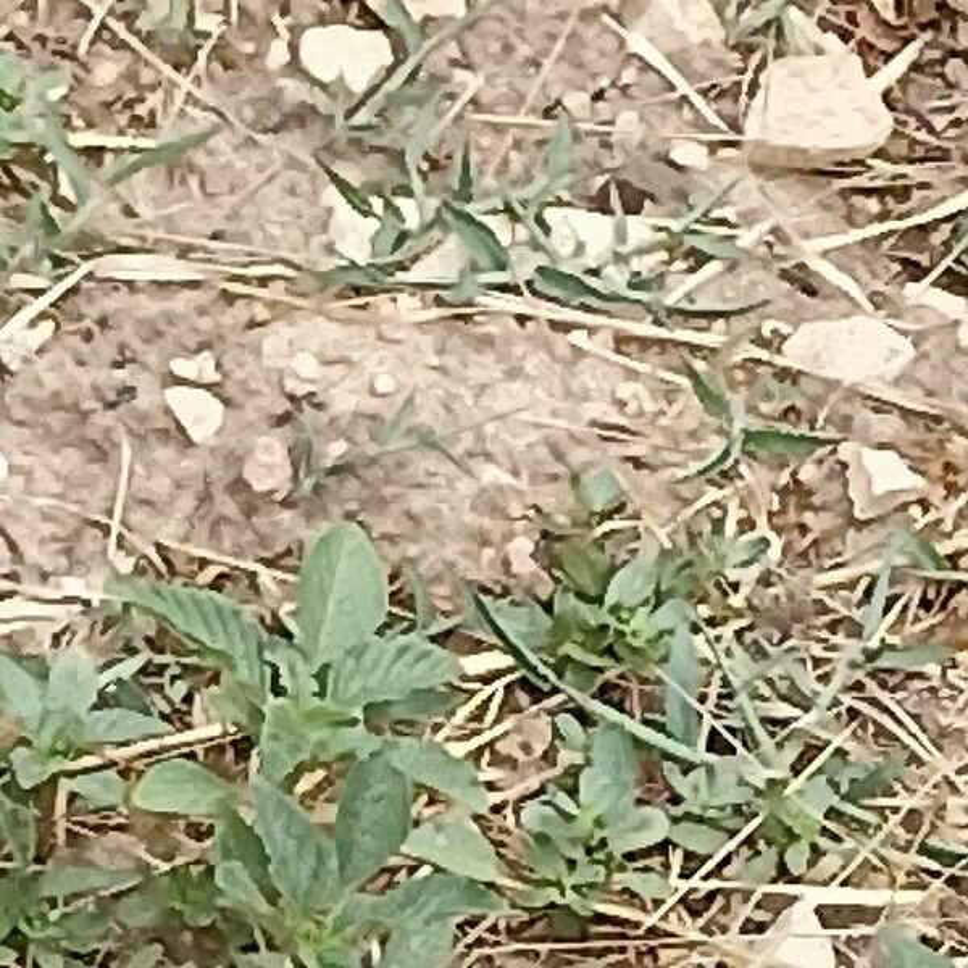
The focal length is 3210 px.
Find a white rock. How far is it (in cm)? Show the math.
Pixel: (815, 113)
Edge pixels: (744, 125), (883, 102)
Apparent size = √((883 - 744)² + (125 - 102)²) = 141 px
Real size ≈ 4.8 cm
Depth = focal length · real size / apparent size = 3210 · 4.8 / 141 = 109.3 cm
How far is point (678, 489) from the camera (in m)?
1.046
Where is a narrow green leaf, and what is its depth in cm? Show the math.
Pixel: (586, 699)
Edge pixels: (473, 599), (699, 763)
Apparent size = √((699 - 473)² + (763 - 599)²) = 279 px
Real size ≈ 8.8 cm
Depth = focal length · real size / apparent size = 3210 · 8.8 / 279 = 101.2 cm
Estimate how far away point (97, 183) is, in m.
1.059
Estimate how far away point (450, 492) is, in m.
1.036
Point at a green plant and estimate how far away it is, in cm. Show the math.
Pixel: (746, 429)
Edge pixels: (692, 391), (809, 455)
Apparent size = √((809 - 692)² + (455 - 391)²) = 133 px
Real size ≈ 4.3 cm
Depth = focal length · real size / apparent size = 3210 · 4.3 / 133 = 103.8 cm
